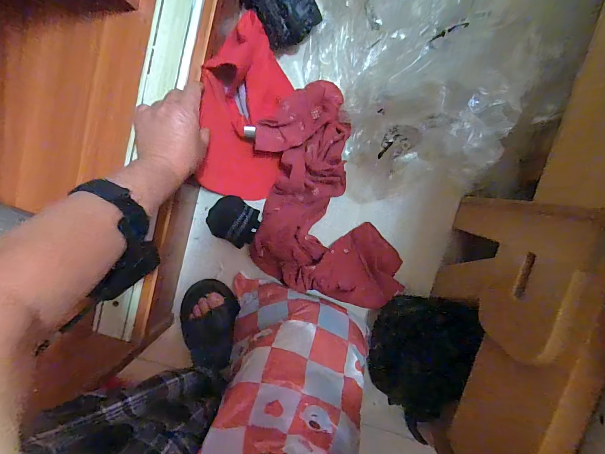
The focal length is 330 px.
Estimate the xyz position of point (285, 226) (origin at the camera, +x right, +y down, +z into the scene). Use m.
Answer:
(-0.028, -0.001, 0.527)

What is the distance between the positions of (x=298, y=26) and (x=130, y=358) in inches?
20.98

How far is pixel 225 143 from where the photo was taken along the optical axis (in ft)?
1.634

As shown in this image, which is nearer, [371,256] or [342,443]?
[342,443]

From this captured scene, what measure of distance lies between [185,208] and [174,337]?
233 mm

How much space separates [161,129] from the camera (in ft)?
1.175

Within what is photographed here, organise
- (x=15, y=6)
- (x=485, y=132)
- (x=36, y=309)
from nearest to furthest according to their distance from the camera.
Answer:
1. (x=36, y=309)
2. (x=485, y=132)
3. (x=15, y=6)

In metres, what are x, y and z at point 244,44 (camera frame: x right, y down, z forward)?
(-0.080, -0.252, 0.454)

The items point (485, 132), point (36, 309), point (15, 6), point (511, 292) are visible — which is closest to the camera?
point (36, 309)

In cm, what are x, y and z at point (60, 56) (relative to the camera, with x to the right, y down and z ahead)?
(-32.4, -22.8, 44.1)

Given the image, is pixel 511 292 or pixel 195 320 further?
pixel 195 320

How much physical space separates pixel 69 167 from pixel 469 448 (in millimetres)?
611

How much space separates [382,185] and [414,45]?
204mm

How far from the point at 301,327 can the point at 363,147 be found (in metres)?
0.287

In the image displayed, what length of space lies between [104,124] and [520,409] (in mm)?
590

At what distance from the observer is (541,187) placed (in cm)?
36.1

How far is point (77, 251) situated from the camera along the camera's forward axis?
23.6cm

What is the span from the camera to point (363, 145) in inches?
20.23

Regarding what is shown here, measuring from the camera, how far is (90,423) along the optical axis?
0.862 feet

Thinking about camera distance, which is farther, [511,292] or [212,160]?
[212,160]

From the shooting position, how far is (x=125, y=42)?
0.441 m

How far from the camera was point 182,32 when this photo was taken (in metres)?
0.426

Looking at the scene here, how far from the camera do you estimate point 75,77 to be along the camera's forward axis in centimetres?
44.5
